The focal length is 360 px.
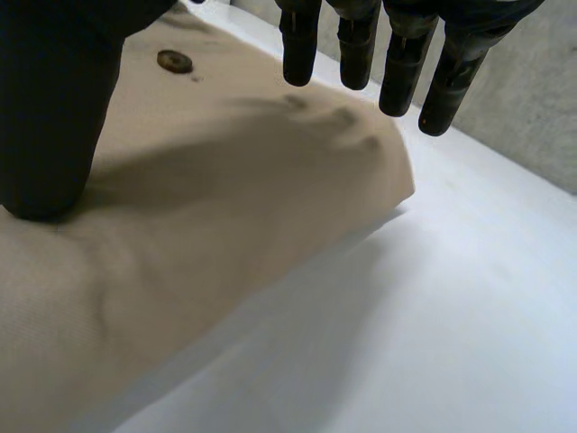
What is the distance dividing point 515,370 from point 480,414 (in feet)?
0.13

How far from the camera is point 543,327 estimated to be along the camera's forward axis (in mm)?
203

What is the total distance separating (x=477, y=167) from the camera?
1.371 feet

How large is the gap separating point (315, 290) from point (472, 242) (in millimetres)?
151

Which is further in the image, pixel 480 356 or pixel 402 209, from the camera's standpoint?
pixel 402 209

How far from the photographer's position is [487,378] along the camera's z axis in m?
0.16

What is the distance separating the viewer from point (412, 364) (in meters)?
0.15

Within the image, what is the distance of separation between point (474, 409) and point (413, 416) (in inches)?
1.25

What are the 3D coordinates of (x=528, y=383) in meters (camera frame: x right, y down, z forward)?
(0.114, 0.080, 0.165)

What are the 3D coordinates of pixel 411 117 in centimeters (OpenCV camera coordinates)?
(17.9, -13.6, 50.3)

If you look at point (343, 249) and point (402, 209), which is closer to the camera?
point (343, 249)

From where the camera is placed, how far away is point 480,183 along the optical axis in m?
0.37

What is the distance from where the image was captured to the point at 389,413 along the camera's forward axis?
0.13 meters

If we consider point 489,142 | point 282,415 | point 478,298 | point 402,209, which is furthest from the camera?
point 489,142

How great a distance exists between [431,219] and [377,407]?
0.538 ft

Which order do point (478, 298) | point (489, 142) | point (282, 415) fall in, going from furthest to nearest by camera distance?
point (489, 142), point (478, 298), point (282, 415)

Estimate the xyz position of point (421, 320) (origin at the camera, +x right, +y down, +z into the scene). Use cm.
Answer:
(6.7, 5.3, 17.5)

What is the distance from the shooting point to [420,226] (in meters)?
0.25

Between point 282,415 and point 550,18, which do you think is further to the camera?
point 550,18

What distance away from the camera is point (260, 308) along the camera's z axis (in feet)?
0.49

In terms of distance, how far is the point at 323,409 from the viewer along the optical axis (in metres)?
0.12

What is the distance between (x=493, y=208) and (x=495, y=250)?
3.22 inches

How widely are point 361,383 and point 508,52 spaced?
54.4 cm
